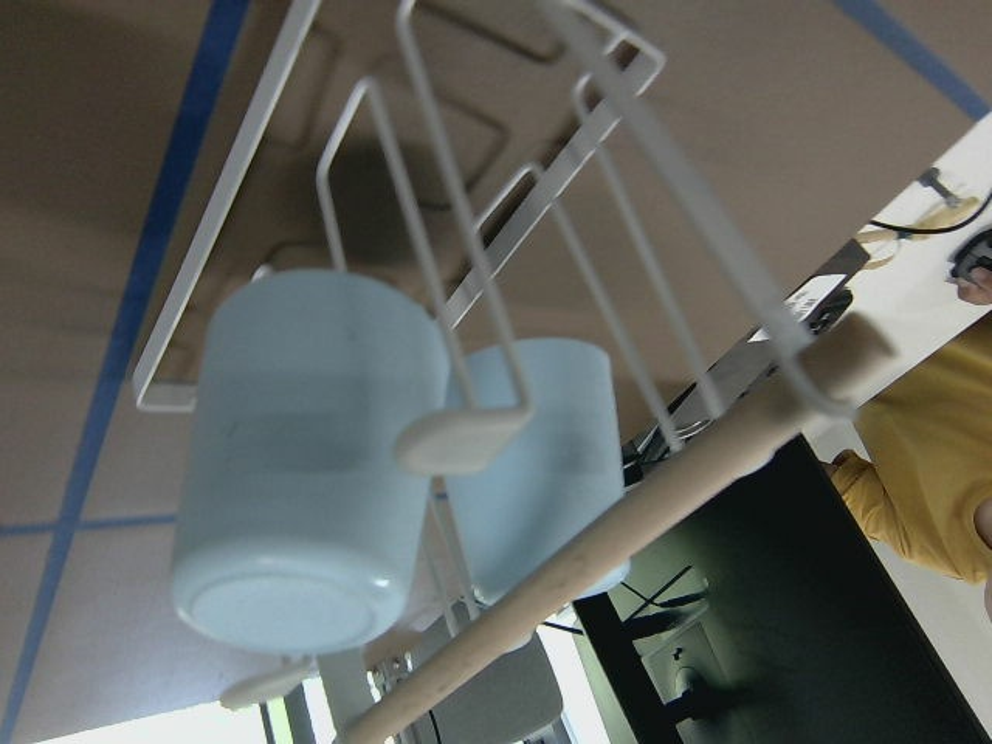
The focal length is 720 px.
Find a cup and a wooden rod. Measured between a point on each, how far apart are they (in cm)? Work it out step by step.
Cup: pixel (301, 512), depth ≈ 15.8 cm
Wooden rod: pixel (769, 417), depth ≈ 15.1 cm
Offset across the image ≈ 10.3 cm
Depth offset = 15.8 − 15.1 = 0.7 cm
Distance = √(offset across the image² + depth offset²) = √(10.3² + 0.7²) = 10.3 cm
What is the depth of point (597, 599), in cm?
74.5
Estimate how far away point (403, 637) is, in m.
0.81
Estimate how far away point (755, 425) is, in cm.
15.3
